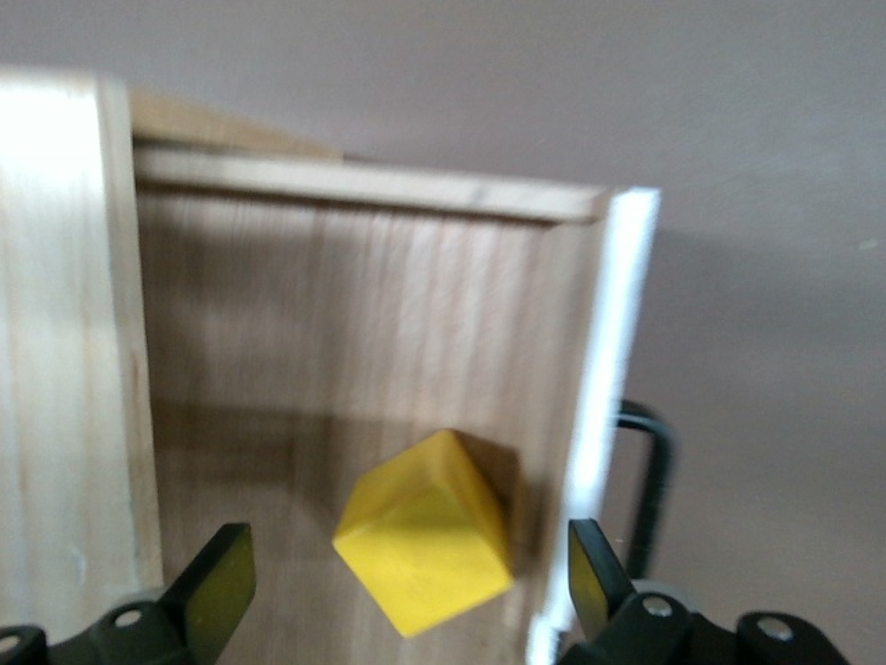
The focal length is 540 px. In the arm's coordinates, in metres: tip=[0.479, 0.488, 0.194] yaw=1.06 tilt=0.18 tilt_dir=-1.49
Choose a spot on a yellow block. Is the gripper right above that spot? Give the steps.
Yellow block: pixel (427, 534)
Spot straight below the gripper: (415, 518)
Error right in the image ~ 0.003 m
Error up in the image ~ -0.006 m
Image right, in the arm's axes = (cos(yaw), sin(yaw)) = (cos(1.06), sin(1.06)) = (0.489, 0.872)
Image up, in the arm's axes = (-sin(yaw), cos(yaw)) = (-0.872, 0.489)
Move = error right * image right + error up * image up = 0.003 * (0.489, 0.872) + (-0.006) * (-0.872, 0.489) = (0.007, 0.000) m
Goal = tip + move = (0.479, 0.488) + (0.007, 0.000) = (0.486, 0.488) m
Distance to move = sqrt(0.007**2 + 0.000**2) = 0.007 m
Lined up (within 0.02 m)? 0.007 < 0.02, so yes
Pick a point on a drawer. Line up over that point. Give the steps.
Drawer: pixel (346, 333)
Spot straight below the gripper: (415, 518)
Error right in the image ~ -0.033 m
Error up in the image ~ 0.050 m
Image right, in the arm's axes = (cos(yaw), sin(yaw)) = (cos(1.06), sin(1.06)) = (0.489, 0.872)
Image up, in the arm's axes = (-sin(yaw), cos(yaw)) = (-0.872, 0.489)
Move = error right * image right + error up * image up = -0.033 * (0.489, 0.872) + 0.050 * (-0.872, 0.489) = (-0.060, -0.004) m
Goal = tip + move = (0.479, 0.488) + (-0.060, -0.004) = (0.419, 0.484) m
Distance to move = sqrt((-0.060)**2 + (-0.004)**2) = 0.060 m
Lined up already (within 0.02 m)? 0.060 >= 0.02, so no
